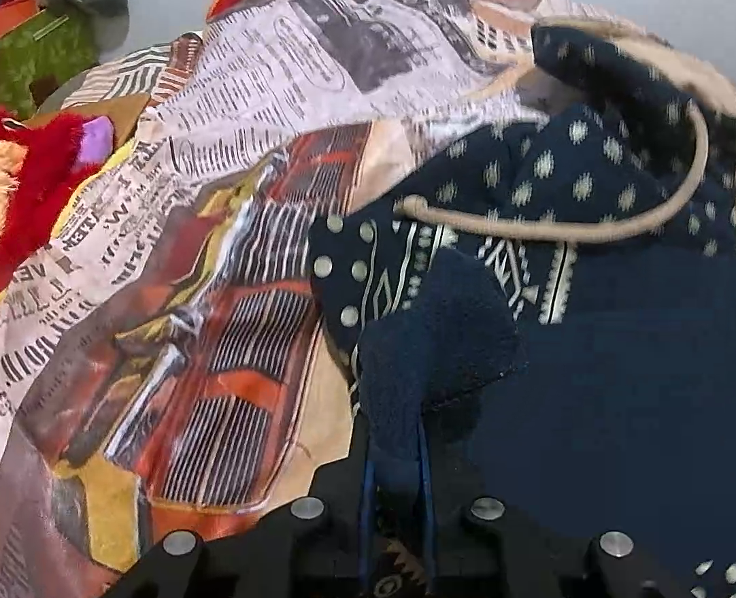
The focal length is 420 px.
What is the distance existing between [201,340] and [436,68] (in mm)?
304

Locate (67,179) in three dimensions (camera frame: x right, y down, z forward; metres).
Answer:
(-0.284, -0.116, 0.307)

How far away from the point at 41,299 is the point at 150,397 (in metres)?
0.09

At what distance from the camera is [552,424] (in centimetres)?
14.2

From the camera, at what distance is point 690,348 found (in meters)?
0.16

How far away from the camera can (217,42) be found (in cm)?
35.2

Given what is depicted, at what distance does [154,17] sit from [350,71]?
4.088ft

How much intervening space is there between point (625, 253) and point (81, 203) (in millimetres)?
322

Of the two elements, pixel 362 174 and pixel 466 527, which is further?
pixel 362 174

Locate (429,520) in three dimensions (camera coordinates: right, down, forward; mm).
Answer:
(11, 42, 71)

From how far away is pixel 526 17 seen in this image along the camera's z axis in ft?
1.30

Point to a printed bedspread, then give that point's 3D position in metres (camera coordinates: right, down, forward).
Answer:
[263,156], at (-0.067, -0.091, 0.251)

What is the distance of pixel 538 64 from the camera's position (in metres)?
0.22

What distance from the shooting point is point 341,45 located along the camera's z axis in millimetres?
340

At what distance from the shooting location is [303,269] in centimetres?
20.8

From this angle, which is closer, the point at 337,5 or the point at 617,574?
the point at 617,574

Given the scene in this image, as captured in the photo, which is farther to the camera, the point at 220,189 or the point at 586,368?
the point at 220,189

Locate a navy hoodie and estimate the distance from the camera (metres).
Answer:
[669,375], 0.154 metres

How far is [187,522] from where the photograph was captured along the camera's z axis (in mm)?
130
